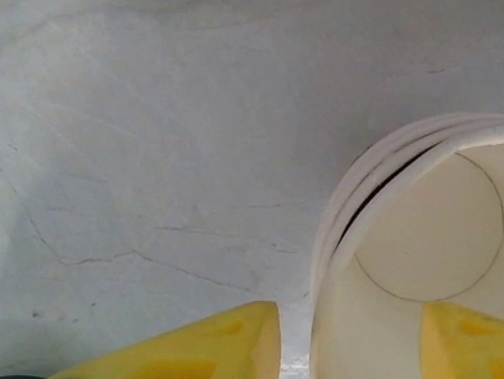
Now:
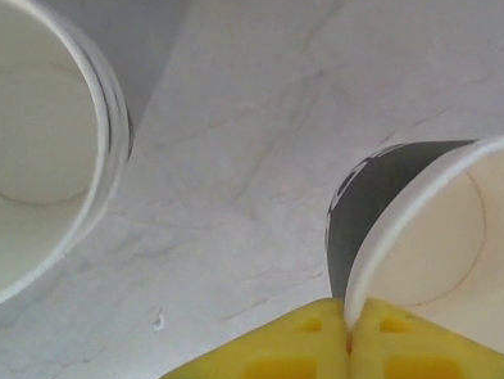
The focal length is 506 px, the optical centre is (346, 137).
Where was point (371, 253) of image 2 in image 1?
moved
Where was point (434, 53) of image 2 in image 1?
out of view
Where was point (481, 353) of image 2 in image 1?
on the gripper
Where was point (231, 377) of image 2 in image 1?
on the gripper
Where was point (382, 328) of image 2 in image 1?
on the gripper
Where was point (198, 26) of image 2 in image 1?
out of view
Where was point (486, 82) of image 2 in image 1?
out of view
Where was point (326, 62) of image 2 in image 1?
out of view
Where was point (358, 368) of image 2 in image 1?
on the gripper
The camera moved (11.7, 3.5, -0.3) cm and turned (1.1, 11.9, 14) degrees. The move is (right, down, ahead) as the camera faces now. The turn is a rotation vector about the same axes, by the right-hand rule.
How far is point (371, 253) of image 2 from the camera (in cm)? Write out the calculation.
Match in image 1: it moved, so can't triangulate
Depth ≈ 8.1 cm
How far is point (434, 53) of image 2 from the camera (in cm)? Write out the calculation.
Match in image 1: out of view, so can't triangulate
Depth ≈ 30.8 cm
